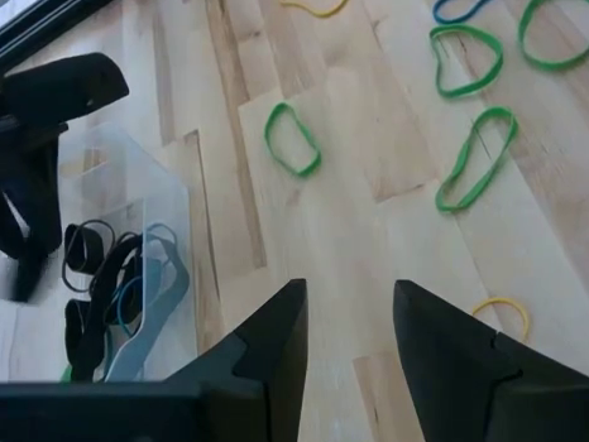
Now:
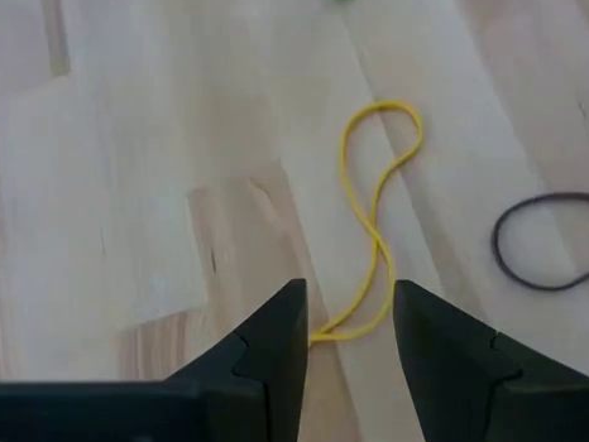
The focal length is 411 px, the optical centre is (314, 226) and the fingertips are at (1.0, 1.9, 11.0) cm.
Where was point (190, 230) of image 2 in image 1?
[357, 388]
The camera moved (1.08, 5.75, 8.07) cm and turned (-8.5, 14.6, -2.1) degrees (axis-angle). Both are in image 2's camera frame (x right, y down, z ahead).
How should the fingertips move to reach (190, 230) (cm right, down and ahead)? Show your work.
In image 1: (357, 388)
Lens distortion: small
Without the rotation = (357, 388) rotated by (8.5, -14.6, 2.1) degrees = (247, 321)
Parallax in y = 321 - 230 = 91 px
Pixels from centre = 321 - 226 = 95 px
Depth = (focal length * move down - pixels from centre * move ahead) / parallax = (411 * 5.75 - 95 * 8.07) / 91 = (2363.25 - 766.65) / 91 = 1596.6 / 91 = 17.5 cm
Right of the camera = (x - centre x) * depth / focal length = (190 - 314) * 17.5 / 411 = -5.3 cm
Down from the camera = (y - centre y) * depth / focal length = (230 - 226) * 17.5 / 411 = 0.2 cm
Offset = (right, down, depth) - fingertips = (-5.3, 0.2, 17.5) - (1.0, 1.9, 11.0) = (-6.3, -1.7, 6.5) cm
If I closed now, would that point be between the fingertips? no
